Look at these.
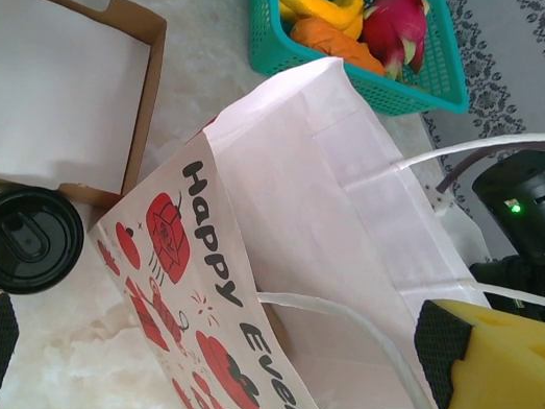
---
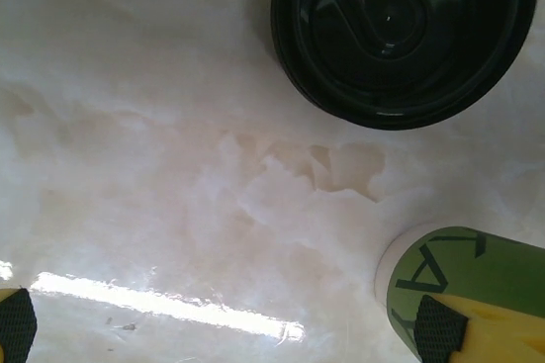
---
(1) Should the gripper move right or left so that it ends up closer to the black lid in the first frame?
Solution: left
